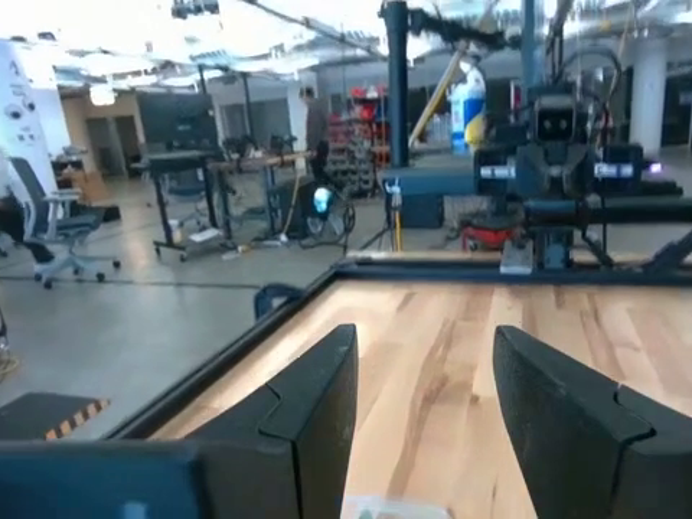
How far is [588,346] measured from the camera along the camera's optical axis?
445 millimetres

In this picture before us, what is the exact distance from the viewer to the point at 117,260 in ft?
11.471

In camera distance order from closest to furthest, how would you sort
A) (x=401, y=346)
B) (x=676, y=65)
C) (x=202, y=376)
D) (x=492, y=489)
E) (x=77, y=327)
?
(x=492, y=489) → (x=202, y=376) → (x=401, y=346) → (x=77, y=327) → (x=676, y=65)

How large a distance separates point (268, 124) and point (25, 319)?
2.358 meters

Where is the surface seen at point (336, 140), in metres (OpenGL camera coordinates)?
(-0.066, 0.947, -3.749)

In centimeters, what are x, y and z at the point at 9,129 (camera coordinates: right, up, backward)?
(-263.3, 102.5, -387.8)

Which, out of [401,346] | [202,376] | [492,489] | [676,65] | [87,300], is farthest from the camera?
[676,65]

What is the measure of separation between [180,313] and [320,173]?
1.648 metres

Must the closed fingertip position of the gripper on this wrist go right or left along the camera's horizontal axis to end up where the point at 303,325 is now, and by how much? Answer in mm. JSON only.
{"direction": "left", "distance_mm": 65}

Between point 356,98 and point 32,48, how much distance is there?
108.15 inches

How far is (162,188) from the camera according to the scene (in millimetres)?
3576

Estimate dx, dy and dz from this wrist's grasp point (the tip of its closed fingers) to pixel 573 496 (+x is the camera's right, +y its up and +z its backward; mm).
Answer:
(15, -16, 40)

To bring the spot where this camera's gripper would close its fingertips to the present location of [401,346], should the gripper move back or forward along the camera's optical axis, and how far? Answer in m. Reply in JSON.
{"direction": "forward", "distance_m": 0.349}

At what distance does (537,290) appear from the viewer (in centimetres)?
58.3

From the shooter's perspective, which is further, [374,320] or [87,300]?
[87,300]

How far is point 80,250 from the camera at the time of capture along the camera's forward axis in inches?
151.21

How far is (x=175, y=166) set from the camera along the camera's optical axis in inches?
136.24

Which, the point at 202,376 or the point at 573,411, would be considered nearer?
the point at 573,411

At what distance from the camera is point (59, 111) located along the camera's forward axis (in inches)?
167.63

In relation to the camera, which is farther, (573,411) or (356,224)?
(356,224)

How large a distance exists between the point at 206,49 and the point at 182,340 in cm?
290.0

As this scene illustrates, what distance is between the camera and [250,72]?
4093mm

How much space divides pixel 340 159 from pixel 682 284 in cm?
330.2

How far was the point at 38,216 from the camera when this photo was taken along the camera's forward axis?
3600mm

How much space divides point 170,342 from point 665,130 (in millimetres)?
3674

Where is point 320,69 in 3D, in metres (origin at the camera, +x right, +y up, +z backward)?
(-0.206, 1.615, -4.013)

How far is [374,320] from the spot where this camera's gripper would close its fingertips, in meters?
0.413
